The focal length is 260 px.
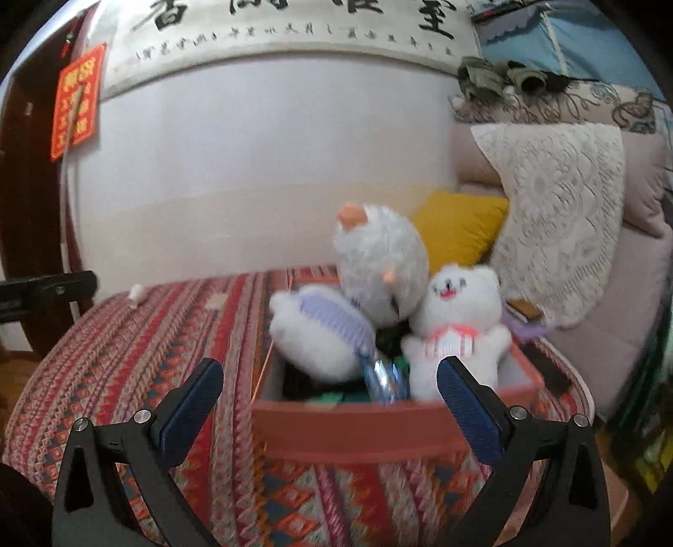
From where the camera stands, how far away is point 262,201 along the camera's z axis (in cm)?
93.5

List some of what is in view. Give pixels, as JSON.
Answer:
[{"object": "pink-trimmed bib", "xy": [451, 343]}, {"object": "lilac striped belly", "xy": [332, 318]}]

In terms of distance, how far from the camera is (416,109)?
89.5cm

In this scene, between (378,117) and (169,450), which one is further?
(378,117)

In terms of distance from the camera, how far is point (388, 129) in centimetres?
91.5

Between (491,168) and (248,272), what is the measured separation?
99.4 cm

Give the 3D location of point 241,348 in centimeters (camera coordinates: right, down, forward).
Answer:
(-20.8, 14.6, 56.3)

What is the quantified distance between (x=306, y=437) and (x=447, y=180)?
3.789ft

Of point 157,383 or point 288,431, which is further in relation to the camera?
point 157,383

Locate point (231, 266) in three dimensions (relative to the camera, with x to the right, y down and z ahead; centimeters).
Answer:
(-40.2, -7.4, 99.9)

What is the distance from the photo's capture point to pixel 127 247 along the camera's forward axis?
86.4 centimetres

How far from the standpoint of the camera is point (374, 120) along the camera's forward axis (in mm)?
893

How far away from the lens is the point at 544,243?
508 millimetres

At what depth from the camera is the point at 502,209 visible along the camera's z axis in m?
0.66

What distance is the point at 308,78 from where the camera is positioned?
780mm

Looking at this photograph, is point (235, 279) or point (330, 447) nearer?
point (330, 447)

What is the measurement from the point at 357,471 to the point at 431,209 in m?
0.89

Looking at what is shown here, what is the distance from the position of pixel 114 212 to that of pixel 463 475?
1.37 metres
